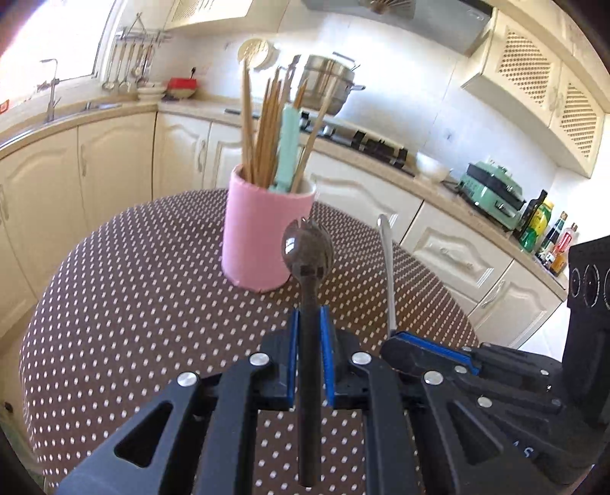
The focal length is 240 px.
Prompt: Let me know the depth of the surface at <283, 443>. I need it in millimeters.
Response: 130 millimeters

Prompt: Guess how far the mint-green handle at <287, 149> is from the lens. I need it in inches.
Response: 8.9 inches

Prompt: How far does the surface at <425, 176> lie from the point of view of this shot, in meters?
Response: 0.762 meters

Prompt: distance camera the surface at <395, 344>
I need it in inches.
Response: 4.8 inches

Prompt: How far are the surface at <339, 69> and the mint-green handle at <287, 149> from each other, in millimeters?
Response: 811 millimeters

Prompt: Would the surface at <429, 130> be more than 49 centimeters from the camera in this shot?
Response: yep

